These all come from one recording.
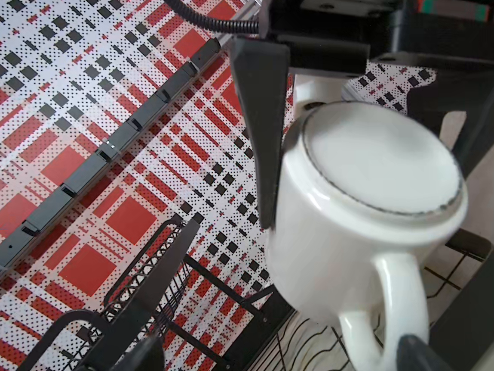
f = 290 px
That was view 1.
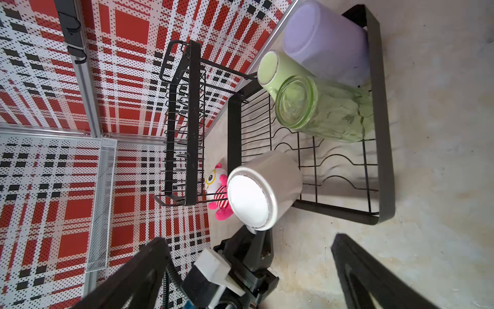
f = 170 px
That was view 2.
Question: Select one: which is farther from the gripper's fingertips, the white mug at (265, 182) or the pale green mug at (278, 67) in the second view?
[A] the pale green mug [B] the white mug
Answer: A

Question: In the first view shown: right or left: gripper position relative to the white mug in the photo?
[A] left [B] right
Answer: A

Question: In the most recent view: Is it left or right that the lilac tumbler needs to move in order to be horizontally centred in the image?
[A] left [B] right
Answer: A

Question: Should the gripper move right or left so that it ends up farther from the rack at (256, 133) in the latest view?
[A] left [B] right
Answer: A

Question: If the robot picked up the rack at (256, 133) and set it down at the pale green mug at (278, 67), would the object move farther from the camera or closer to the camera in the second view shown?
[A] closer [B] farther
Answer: A

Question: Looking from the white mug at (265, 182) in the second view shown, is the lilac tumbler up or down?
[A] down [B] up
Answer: B

